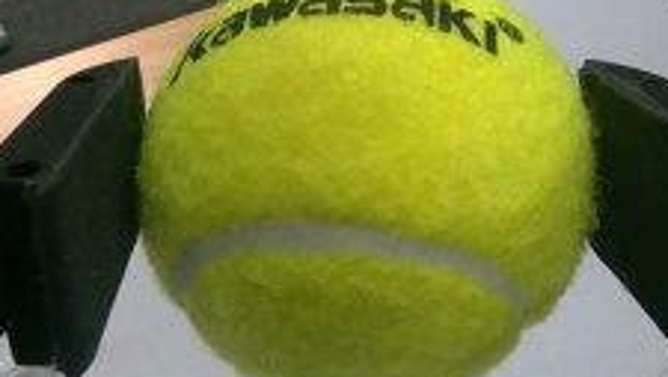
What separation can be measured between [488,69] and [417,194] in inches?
0.81

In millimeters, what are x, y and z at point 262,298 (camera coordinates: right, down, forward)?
(-10, 15, 87)

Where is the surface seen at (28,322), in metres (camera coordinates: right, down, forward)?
(-0.039, 0.017, 0.081)

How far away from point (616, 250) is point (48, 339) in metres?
0.082

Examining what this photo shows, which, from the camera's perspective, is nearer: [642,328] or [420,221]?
[420,221]

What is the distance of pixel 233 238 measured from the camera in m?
0.087

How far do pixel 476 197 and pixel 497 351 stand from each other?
25 millimetres

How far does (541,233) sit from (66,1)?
1.770 meters

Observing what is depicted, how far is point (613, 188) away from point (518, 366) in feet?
0.755

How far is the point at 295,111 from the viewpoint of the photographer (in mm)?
82

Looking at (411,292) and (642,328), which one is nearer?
(411,292)

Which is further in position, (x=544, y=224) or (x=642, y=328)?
(x=642, y=328)

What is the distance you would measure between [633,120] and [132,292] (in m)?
0.261

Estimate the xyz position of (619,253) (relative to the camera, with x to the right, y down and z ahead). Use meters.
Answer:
(0.044, 0.010, 0.100)

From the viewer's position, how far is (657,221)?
0.297 ft

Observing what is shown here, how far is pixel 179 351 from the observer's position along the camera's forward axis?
11.45 inches

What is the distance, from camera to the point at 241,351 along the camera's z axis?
0.094m

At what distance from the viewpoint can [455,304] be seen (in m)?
0.084

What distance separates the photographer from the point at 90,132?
0.086 meters

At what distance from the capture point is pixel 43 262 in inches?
3.03

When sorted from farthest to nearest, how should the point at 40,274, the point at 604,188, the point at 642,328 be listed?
the point at 642,328 → the point at 604,188 → the point at 40,274

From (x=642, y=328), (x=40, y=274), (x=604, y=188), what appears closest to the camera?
(x=40, y=274)

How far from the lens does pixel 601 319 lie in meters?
0.334
